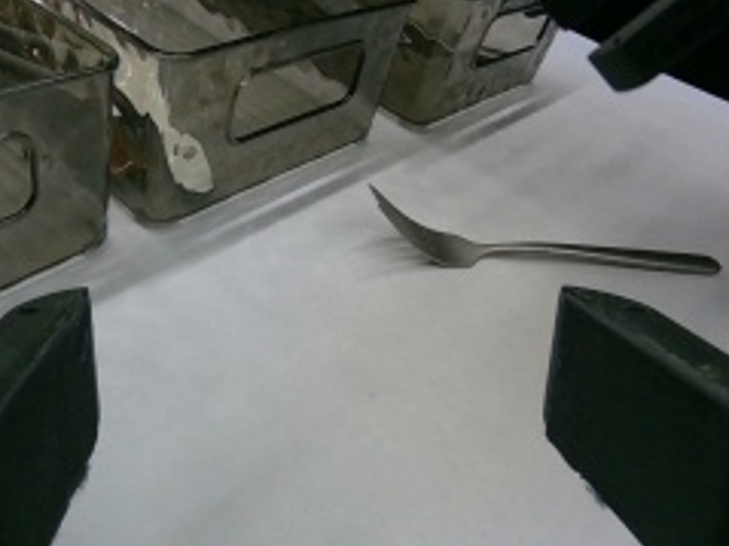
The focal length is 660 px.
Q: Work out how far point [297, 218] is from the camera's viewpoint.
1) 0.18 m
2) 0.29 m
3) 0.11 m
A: 2)
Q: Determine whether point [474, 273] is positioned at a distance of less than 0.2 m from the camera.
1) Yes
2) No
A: 2)
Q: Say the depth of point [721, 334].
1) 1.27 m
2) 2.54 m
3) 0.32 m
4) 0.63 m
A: 3)
